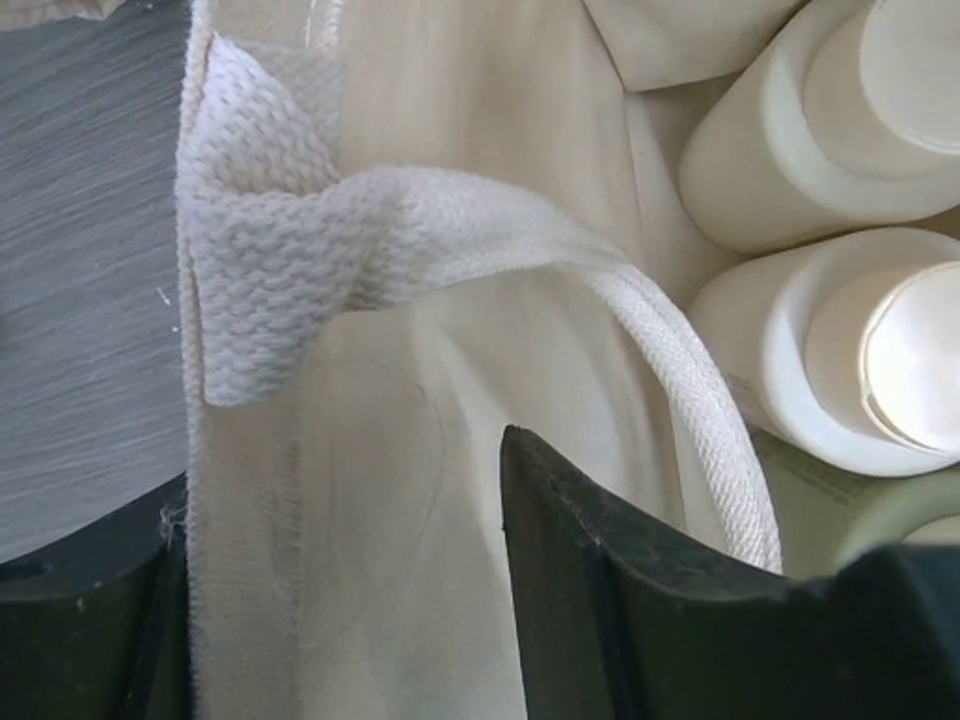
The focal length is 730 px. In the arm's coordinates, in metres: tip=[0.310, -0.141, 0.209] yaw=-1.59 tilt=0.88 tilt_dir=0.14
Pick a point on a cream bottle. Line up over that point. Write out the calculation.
Cream bottle: at (858, 125)
Going straight down, the gripper lands at: (470, 384)
Error right in the image ~ 0.107 m
Error up in the image ~ 0.073 m
Image right, in the arm's axes = (cos(yaw), sin(yaw)) = (cos(-1.59), sin(-1.59)) = (-0.019, -1.000)
Image up, in the arm's axes = (-sin(yaw), cos(yaw)) = (1.000, -0.019)
Move = error right * image right + error up * image up = 0.107 * (-0.019, -1.000) + 0.073 * (1.000, -0.019) = (0.071, -0.108) m
New position = tip + move = (0.310, -0.141) + (0.071, -0.108) = (0.381, -0.249) m
Length of the move = sqrt(0.071**2 + (-0.108)**2) = 0.129 m
Lined up to begin with (within 0.02 m)? 0.129 >= 0.02, so no
